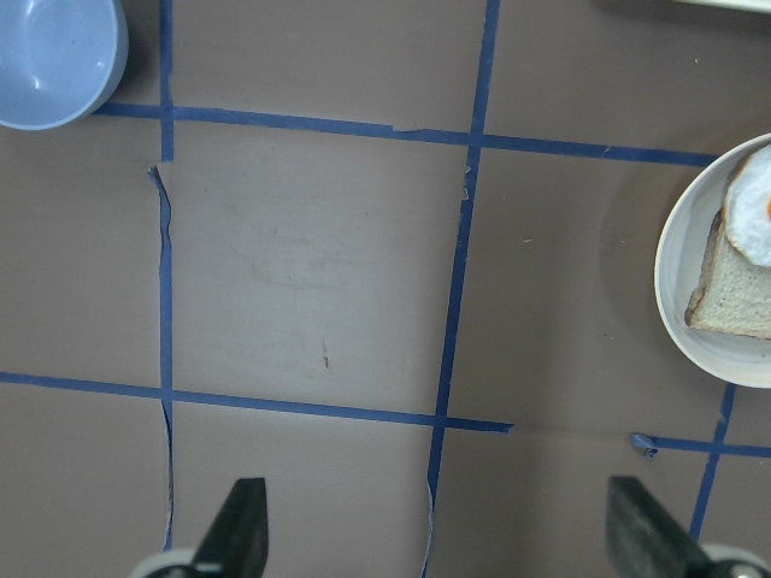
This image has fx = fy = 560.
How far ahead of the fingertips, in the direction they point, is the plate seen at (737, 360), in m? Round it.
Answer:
It's 0.29 metres.
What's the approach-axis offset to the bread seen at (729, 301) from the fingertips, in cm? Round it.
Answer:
28 centimetres.
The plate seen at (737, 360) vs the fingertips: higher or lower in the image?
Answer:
The plate seen at (737, 360) is higher in the image.
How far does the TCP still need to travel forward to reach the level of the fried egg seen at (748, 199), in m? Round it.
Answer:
Close to 0.26 metres.
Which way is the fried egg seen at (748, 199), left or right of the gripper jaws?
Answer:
The fried egg seen at (748, 199)? right.
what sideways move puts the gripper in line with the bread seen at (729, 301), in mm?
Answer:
Probably 248 millimetres right.
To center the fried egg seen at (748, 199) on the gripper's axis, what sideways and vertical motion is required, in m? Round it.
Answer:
It's 0.25 metres right and 0.10 metres up in the gripper's frame.
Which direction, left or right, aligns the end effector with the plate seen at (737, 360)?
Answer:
The answer is right.
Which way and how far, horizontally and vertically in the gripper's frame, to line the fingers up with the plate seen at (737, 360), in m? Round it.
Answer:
In the tool frame, pointing the fingers straight at the plate seen at (737, 360) calls for a shift of 0.27 metres right and 0.03 metres down.
